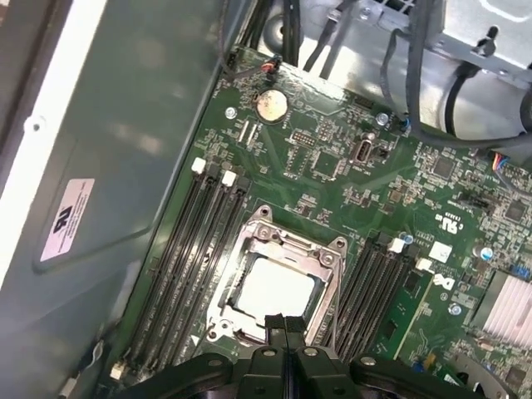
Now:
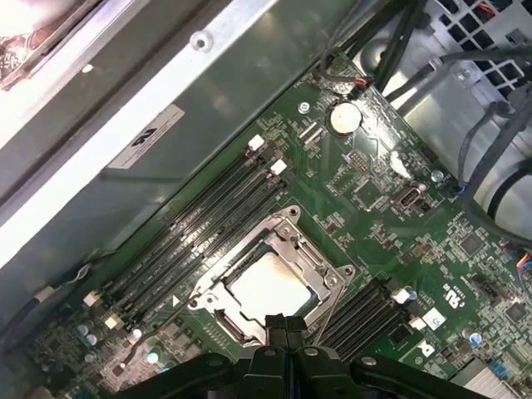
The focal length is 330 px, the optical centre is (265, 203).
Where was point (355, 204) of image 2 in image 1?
[318, 179]
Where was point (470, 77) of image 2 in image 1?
[372, 13]
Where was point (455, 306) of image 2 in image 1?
[455, 231]
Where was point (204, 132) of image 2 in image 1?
[138, 181]
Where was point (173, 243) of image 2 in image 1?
[169, 289]
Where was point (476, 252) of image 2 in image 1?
[452, 172]
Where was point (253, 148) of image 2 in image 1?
[199, 171]
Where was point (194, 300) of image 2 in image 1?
[211, 332]
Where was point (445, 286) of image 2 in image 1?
[437, 217]
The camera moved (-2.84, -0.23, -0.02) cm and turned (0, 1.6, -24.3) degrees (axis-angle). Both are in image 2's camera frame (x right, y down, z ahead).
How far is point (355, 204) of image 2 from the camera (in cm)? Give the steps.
Match in image 1: (318, 179)
Lens distortion: small
Corrected for the turn = (318, 179) rotated by (0, -1.6, 24.3) degrees = (314, 201)
Shift in x = 314 - 355 = -41 px
Pixels from centre = 314 - 265 = 49 px
Depth = (focal length · move right - pixels from centre · move ahead) / shift = (330 · (-2.84) - 49 · (-0.02)) / (-41) = (-937.2 - (-0.98)) / (-41) = -936.22 / (-41) = 22.8 cm
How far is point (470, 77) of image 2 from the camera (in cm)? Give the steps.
Match in image 1: (372, 13)
Lens distortion: small
Corrected for the turn = (372, 13) rotated by (0, -1.6, 24.3) degrees = (430, 73)
Shift in x = 430 - 470 = -40 px
Pixels from centre = 430 - 265 = 165 px
Depth = (focal length · move right - pixels from centre · move ahead) / shift = (330 · (-2.84) - 165 · (-0.02)) / (-40) = (-937.2 - (-3.3)) / (-40) = -933.9 / (-40) = 23.3 cm
